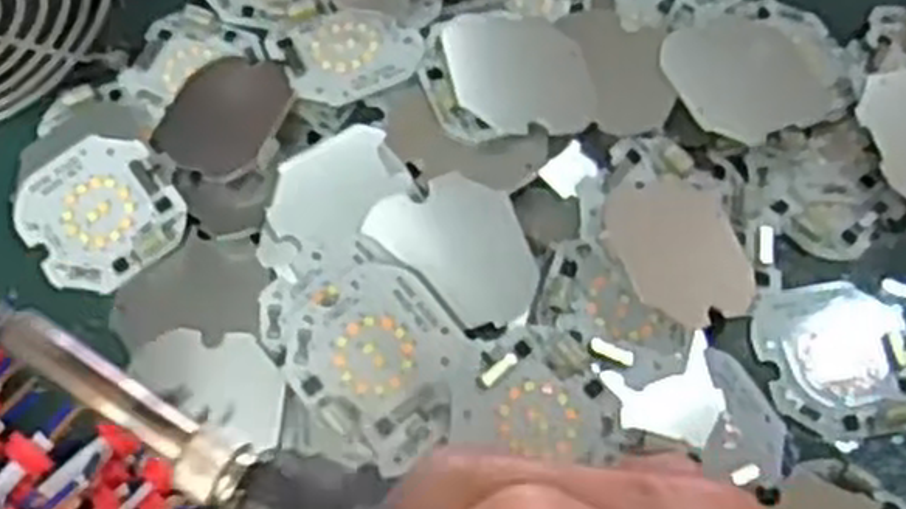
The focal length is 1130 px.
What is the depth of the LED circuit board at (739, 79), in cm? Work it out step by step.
Opposite edges: (663, 73), (837, 73)
Actual size ≈ 5.7 cm
Apparent size = 837 − 663 = 174 px
Distance = focal length × actual size ÷ apparent size = 1130 × 5.7 ÷ 174 = 37.0 cm
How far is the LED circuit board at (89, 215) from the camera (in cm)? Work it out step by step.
Opposite edges: (42, 272), (173, 184)
Actual size ≈ 5.0 cm
Apparent size = √((173 − 42)² + (272 − 184)²) = 158 px
Distance = focal length × actual size ÷ apparent size = 1130 × 5.0 ÷ 158 = 35.8 cm
